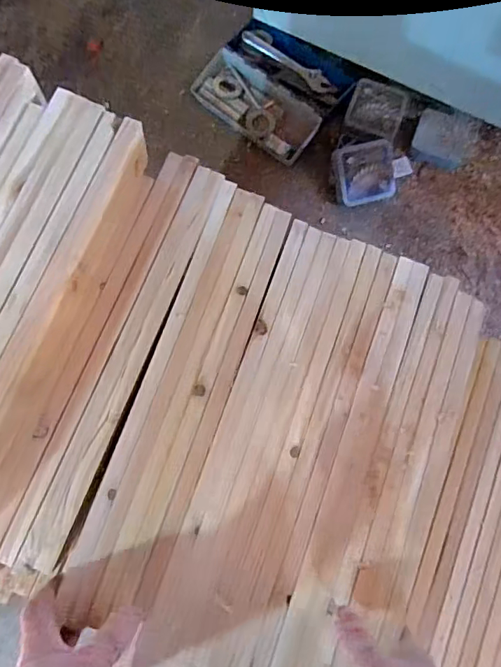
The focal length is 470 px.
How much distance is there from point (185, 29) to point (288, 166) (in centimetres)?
54.8

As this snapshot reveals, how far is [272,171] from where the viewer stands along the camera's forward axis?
1323 mm

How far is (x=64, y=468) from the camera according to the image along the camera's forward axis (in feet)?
1.597

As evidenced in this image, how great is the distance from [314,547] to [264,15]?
1.412 meters

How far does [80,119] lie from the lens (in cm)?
49.3

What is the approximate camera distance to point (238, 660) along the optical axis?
452mm

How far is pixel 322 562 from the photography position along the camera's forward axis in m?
0.473

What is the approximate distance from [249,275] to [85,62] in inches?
51.15

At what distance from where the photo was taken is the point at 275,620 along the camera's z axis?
1.503 ft

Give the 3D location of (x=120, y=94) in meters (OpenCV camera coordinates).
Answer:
(-0.397, -0.730, 1.423)

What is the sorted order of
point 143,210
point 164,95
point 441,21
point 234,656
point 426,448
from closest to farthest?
point 234,656
point 426,448
point 143,210
point 441,21
point 164,95

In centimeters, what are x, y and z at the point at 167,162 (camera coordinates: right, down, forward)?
(-10.3, -21.2, 57.7)

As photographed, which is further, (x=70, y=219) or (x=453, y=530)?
(x=453, y=530)

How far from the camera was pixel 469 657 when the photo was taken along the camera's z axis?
0.539 m

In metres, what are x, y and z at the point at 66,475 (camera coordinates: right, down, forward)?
(-0.192, 0.148, 0.485)

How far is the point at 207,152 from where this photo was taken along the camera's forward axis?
1314 millimetres

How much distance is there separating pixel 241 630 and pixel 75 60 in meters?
1.610

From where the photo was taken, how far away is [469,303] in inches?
21.74

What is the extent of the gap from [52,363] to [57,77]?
128.9cm

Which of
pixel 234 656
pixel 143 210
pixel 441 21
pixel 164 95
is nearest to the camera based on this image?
pixel 234 656

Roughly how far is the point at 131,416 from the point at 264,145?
40.89 inches

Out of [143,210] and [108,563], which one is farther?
[143,210]
